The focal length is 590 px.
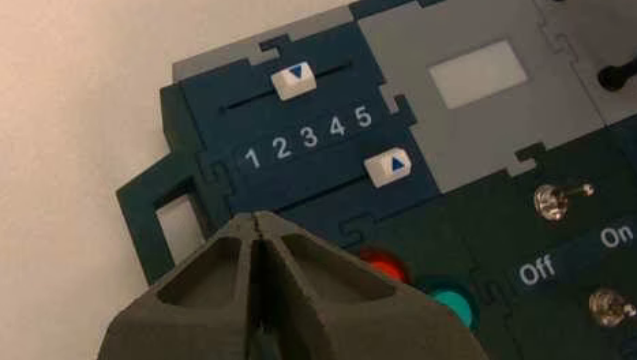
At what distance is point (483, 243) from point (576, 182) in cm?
6.0

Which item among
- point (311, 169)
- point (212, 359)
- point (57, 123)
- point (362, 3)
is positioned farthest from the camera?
point (57, 123)

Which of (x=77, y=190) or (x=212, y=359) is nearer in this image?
(x=212, y=359)

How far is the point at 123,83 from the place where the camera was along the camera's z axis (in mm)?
359

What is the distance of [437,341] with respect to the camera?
3.18 inches

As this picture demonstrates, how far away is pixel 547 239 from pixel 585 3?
13.5cm

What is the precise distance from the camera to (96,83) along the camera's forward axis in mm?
355

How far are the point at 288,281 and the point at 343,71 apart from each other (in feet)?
0.699

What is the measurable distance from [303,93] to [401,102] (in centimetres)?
5.0

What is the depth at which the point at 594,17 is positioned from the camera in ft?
1.124

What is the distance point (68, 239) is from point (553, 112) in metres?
0.274

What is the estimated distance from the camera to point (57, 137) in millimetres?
343

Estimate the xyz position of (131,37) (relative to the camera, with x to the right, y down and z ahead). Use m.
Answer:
(-0.121, -0.093, 0.367)

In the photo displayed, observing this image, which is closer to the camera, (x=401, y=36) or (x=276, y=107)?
(x=276, y=107)

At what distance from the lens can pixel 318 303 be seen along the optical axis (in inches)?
3.56

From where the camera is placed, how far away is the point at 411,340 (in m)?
0.081

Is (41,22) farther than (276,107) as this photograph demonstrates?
Yes

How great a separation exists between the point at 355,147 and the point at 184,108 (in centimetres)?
8.5

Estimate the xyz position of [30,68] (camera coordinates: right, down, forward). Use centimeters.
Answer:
(-18.2, -7.0, 34.7)

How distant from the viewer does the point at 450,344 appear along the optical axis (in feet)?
0.264

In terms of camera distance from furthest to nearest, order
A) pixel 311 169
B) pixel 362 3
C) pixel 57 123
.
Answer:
1. pixel 57 123
2. pixel 362 3
3. pixel 311 169

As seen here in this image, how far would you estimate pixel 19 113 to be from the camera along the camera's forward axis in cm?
34.0

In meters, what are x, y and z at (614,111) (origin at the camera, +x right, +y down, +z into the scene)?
(0.150, -0.037, 0.332)
